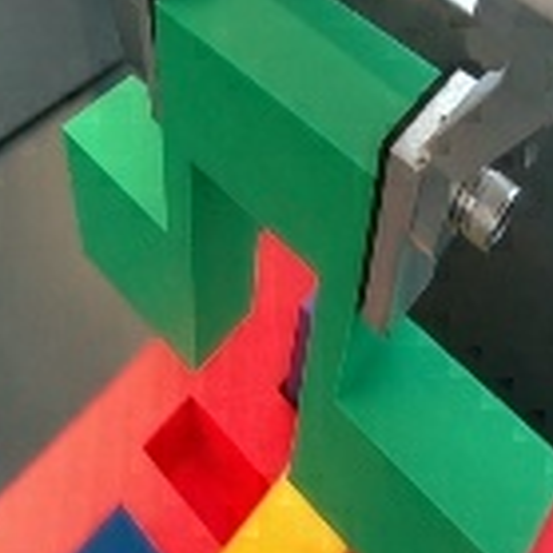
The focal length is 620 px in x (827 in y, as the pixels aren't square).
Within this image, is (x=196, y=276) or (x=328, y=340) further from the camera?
(x=196, y=276)

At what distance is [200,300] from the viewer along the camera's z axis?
18.9cm

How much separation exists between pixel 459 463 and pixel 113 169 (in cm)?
11.8

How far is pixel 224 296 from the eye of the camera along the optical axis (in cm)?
19.9

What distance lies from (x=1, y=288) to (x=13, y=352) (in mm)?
42

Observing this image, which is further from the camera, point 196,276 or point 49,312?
point 49,312

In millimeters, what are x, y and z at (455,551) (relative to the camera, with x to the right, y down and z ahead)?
(42, 48, 145)

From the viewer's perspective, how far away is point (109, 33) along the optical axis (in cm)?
52.9

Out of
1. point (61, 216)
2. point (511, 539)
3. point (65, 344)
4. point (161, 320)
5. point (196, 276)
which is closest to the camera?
point (511, 539)

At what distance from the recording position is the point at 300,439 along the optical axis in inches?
6.92

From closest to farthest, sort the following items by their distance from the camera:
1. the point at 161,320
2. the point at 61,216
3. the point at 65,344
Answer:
the point at 161,320 → the point at 65,344 → the point at 61,216

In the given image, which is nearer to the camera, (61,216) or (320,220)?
(320,220)

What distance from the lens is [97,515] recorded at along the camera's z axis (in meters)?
0.284

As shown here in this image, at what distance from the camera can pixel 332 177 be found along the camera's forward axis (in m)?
0.121

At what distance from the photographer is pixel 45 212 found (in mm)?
443

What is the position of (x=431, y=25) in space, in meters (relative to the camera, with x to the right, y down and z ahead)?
(0.086, -0.104, 0.353)

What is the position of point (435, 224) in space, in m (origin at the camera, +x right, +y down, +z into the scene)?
(0.027, -0.007, 0.109)

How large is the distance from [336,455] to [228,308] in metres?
0.058

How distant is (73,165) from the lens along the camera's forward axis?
205 mm

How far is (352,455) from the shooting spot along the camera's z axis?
160mm

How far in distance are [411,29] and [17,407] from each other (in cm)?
28.5

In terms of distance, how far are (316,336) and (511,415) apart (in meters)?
0.052
